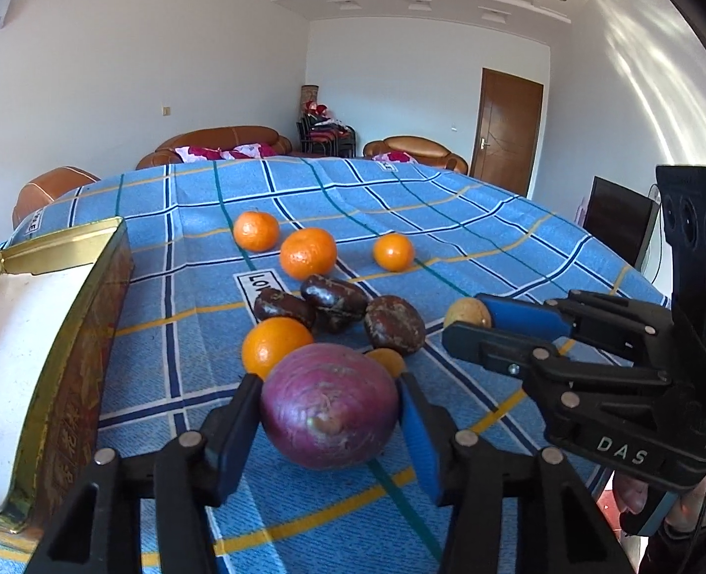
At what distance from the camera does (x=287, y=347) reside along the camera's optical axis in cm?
13.1

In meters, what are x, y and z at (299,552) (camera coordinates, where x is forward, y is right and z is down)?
(0.078, -0.017, 0.097)

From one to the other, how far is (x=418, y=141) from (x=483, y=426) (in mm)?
4032

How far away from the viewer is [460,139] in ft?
12.024

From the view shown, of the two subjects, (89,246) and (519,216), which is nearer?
(89,246)

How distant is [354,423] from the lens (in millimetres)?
87

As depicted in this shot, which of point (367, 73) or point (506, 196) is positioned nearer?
point (506, 196)

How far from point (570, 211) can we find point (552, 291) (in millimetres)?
3785

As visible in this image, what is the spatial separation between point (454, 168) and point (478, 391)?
12.819 ft

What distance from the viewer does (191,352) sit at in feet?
0.529

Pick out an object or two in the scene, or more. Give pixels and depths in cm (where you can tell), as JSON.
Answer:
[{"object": "open gold tin", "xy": [65, 242]}, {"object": "blue checked tablecloth", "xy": [461, 222], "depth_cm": 43.3}, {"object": "big purple bulb", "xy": [330, 408], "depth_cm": 8.6}]

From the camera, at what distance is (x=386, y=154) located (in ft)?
11.383

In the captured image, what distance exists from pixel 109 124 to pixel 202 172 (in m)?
2.414

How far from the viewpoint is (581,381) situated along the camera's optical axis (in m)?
0.084

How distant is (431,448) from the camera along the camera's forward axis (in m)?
0.073

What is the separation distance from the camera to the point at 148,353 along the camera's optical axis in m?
0.154

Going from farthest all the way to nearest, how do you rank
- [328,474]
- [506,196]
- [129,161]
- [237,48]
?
[237,48]
[129,161]
[506,196]
[328,474]

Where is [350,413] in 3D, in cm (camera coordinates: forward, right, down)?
(8.7, 0.0, 3.9)
